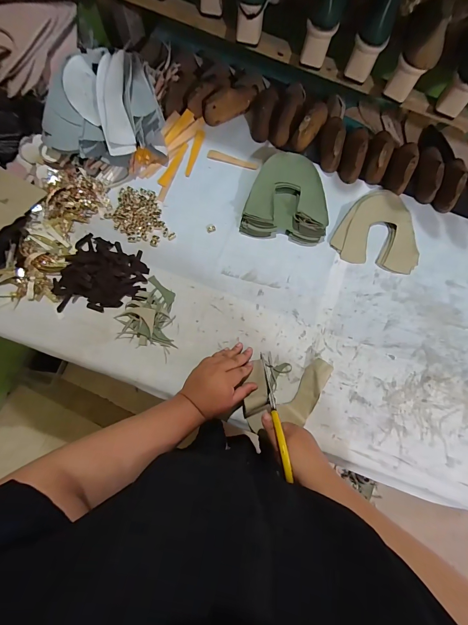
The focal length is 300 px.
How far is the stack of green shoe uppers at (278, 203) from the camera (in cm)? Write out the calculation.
Edge pixels: (295, 153), (295, 241)
Physical size ~ 18.2 cm
Apparent size = 241 - 153 = 88 px
Distance = focal length * physical size / apparent size = 300 * 18.2 / 88 = 62.0 cm
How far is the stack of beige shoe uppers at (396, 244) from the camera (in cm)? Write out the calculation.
Edge pixels: (329, 242), (416, 243)
Physical size ~ 18.1 cm
Apparent size = sqrt((416 - 329)**2 + (243 - 242)**2) = 87 px
Distance = focal length * physical size / apparent size = 300 * 18.1 / 87 = 62.4 cm
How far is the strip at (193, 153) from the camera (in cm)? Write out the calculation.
Edge pixels: (202, 130), (185, 176)
Physical size ~ 10.9 cm
Apparent size = sqrt((202 - 185)**2 + (176 - 130)**2) = 49 px
Distance = focal length * physical size / apparent size = 300 * 10.9 / 49 = 66.7 cm
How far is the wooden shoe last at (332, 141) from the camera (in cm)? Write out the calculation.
Edge pixels: (336, 116), (325, 172)
Physical size ~ 12.3 cm
Apparent size = sqrt((336 - 325)**2 + (172 - 116)**2) = 57 px
Distance = focal length * physical size / apparent size = 300 * 12.3 / 57 = 64.7 cm
